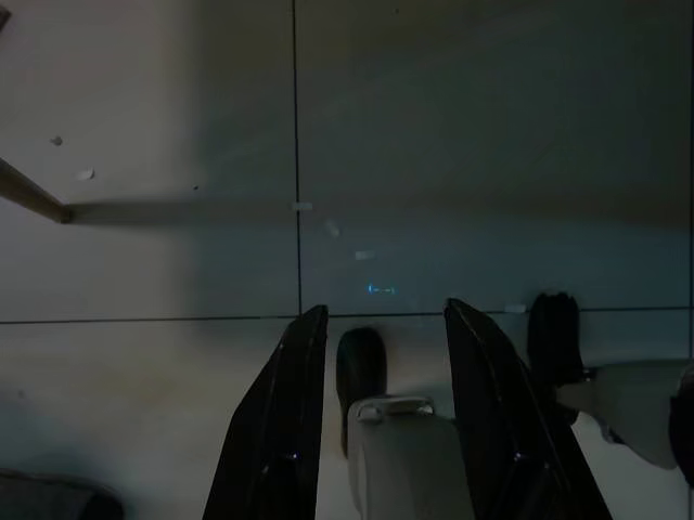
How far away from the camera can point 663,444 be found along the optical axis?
1.297 feet

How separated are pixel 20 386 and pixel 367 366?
1.604ft

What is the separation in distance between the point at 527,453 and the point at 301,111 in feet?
2.041

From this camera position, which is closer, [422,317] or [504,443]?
[504,443]

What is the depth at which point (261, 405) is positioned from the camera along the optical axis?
0.078 m

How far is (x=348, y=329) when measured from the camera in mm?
627

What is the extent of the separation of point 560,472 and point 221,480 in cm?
5.1

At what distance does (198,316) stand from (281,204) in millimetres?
198

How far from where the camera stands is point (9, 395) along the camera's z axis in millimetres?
610

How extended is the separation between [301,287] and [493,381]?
55.2 centimetres

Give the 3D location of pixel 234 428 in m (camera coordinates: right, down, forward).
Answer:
(-0.020, 0.030, 0.075)

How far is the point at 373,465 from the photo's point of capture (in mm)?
253

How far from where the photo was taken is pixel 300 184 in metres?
0.627

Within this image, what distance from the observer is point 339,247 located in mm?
626

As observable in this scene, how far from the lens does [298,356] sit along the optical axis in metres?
0.089

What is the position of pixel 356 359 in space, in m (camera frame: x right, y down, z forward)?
(0.007, 0.143, 0.608)

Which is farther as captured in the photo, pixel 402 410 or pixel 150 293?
pixel 150 293

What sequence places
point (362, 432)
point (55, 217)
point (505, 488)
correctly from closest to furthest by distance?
1. point (505, 488)
2. point (362, 432)
3. point (55, 217)

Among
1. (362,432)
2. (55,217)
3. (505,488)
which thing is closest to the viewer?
(505,488)

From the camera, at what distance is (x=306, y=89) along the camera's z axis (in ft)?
2.088

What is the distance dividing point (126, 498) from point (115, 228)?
0.388 m

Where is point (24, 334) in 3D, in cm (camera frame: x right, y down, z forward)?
(-45.8, 10.9, 60.7)

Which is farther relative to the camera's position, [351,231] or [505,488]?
[351,231]
